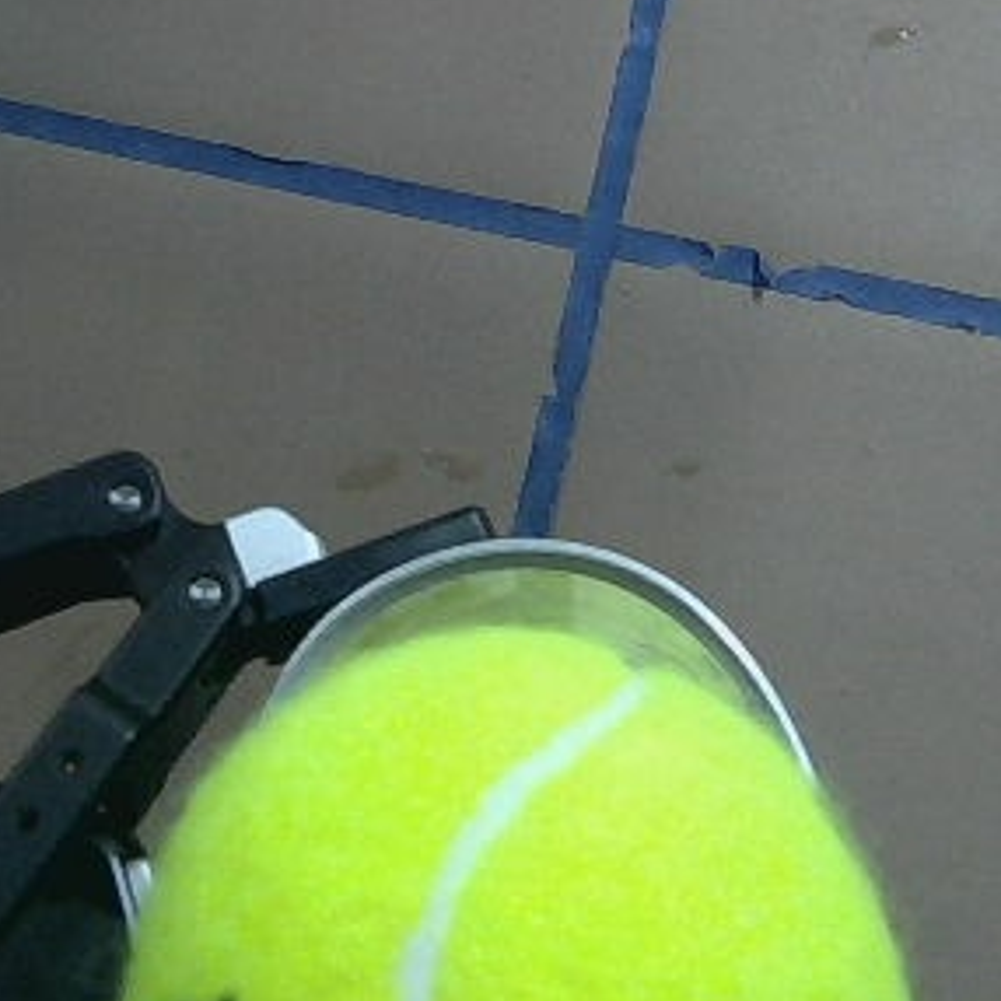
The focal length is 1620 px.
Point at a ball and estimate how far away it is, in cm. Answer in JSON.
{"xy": [519, 911], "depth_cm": 12.8}
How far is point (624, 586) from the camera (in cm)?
21.0
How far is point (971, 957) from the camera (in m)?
0.385
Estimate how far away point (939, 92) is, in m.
0.445
